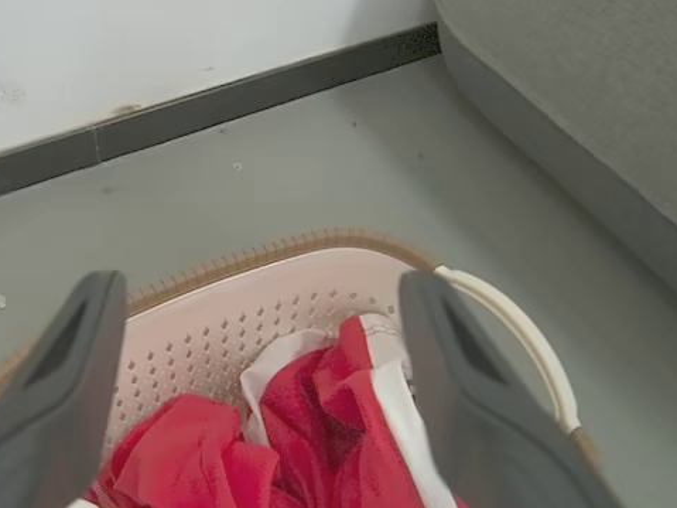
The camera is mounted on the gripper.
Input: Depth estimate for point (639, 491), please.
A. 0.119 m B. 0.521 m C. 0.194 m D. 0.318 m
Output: B
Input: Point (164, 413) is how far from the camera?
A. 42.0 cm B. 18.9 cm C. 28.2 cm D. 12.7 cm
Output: A
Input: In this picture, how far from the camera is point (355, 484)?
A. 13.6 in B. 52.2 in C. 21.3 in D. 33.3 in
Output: A
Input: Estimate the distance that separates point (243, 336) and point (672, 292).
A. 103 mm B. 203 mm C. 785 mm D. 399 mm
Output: D
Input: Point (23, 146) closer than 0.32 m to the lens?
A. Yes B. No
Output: B
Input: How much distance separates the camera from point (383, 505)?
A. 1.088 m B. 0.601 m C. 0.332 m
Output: C
